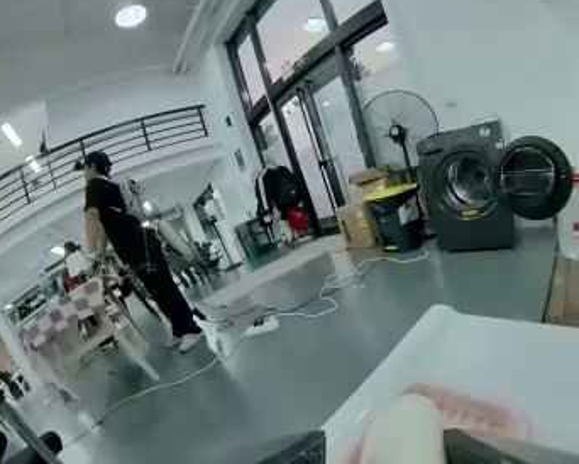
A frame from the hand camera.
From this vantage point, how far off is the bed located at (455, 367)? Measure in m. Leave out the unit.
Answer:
Not visible
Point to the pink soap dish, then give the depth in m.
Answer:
(488, 414), 0.09 m
